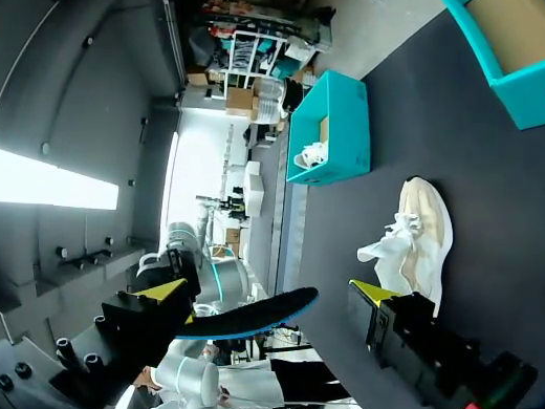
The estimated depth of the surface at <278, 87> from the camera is 275.1 cm.
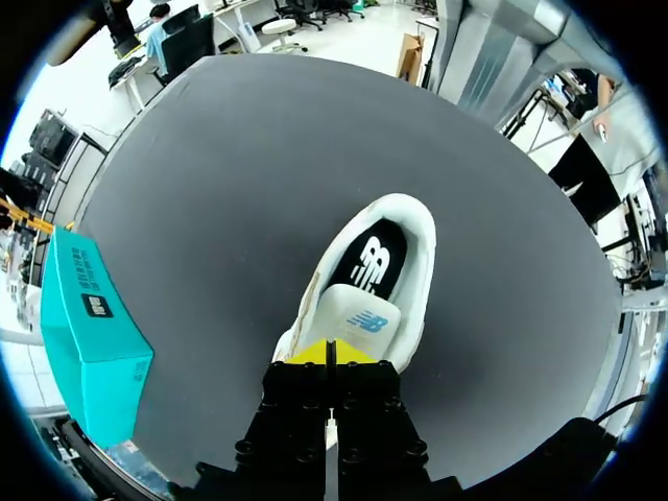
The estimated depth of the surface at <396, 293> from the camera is 20.0 cm.
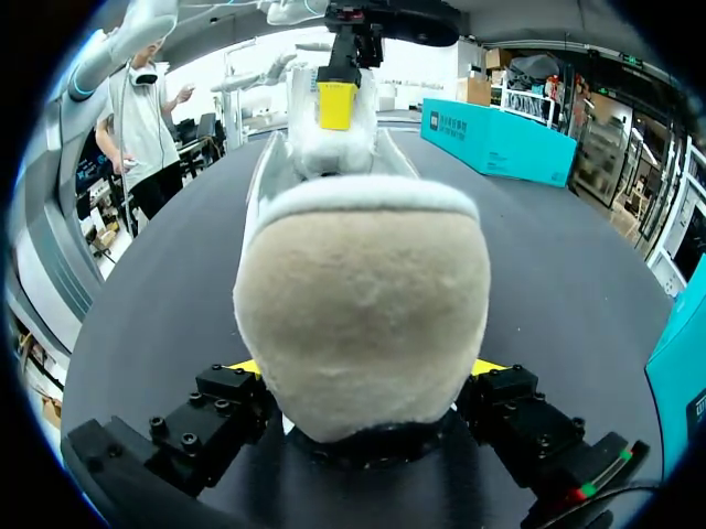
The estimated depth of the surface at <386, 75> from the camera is 281.0 cm.
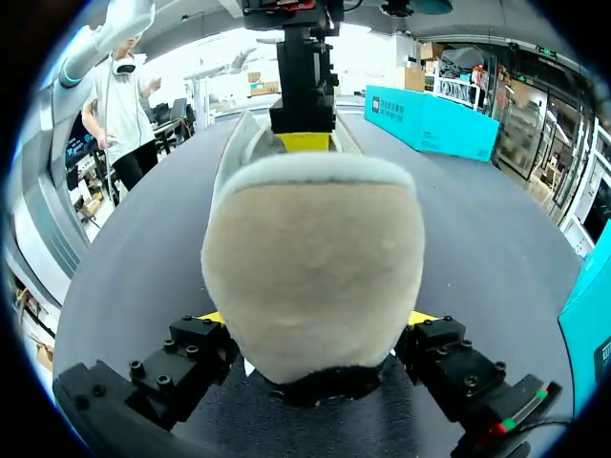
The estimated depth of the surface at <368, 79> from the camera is 305.0 cm.
